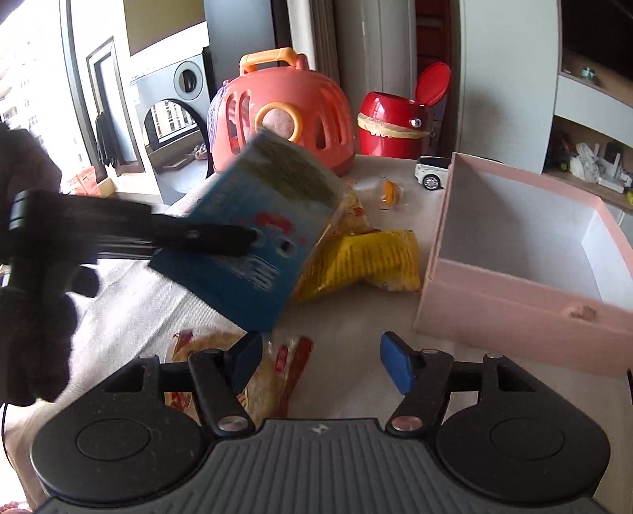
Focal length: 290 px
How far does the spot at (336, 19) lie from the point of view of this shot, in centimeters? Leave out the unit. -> 86.5
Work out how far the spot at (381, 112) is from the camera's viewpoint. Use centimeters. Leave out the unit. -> 83.5
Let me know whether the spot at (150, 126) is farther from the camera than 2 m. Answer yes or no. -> No.
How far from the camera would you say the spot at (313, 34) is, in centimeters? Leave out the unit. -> 75.3
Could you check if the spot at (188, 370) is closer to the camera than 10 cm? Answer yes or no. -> Yes.
